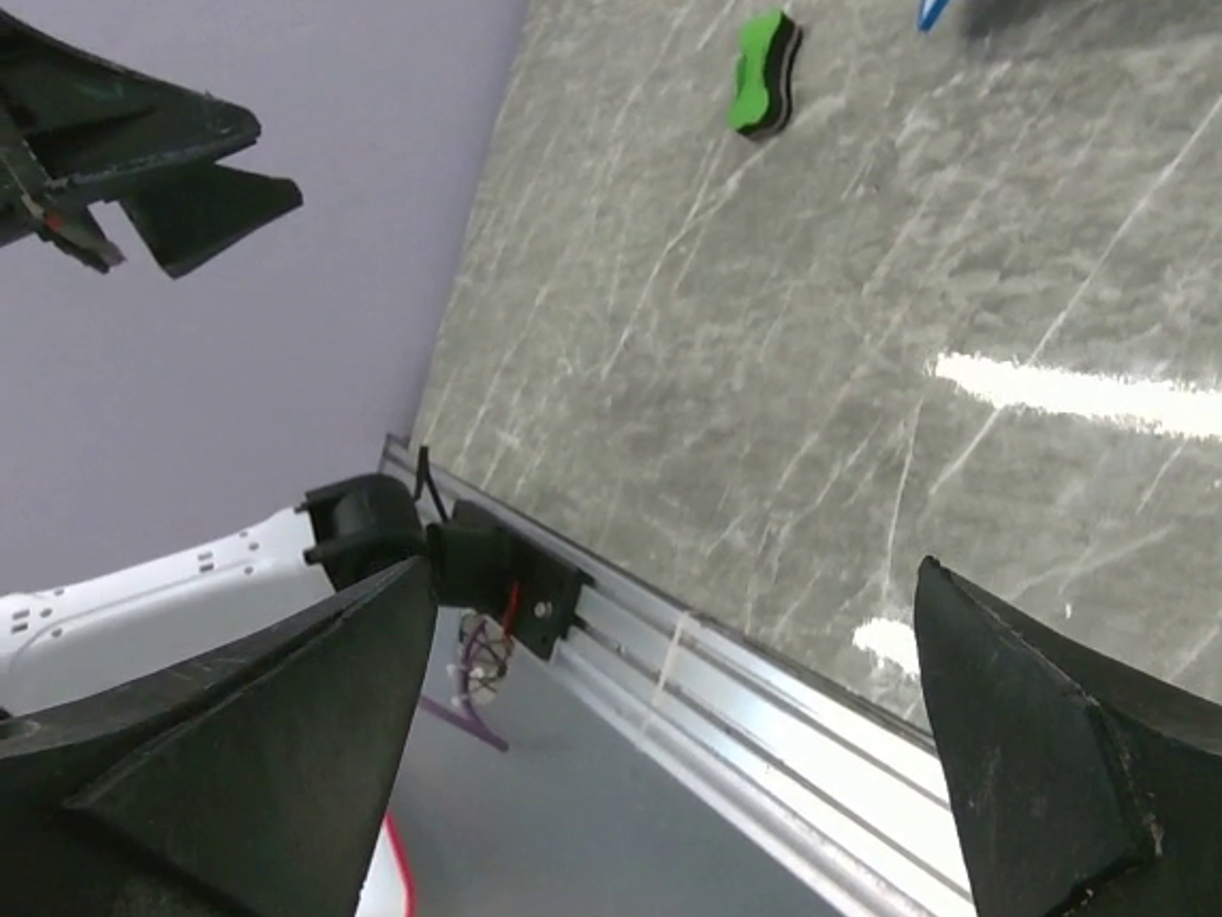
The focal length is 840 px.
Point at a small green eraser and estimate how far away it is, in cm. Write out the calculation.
Position in the image: (772, 37)
Edge pixels: (735, 70), (792, 78)
Size in pixels = sqrt((792 - 735)^2 + (78 - 70)^2) = 58 px
Actual size ≈ 3.7 cm
Distance from the camera = focal length * actual size / size in pixels = 840 * 3.7 / 58 = 53.6 cm
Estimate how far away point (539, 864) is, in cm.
56.4
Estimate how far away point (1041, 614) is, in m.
0.348
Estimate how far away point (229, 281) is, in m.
0.750
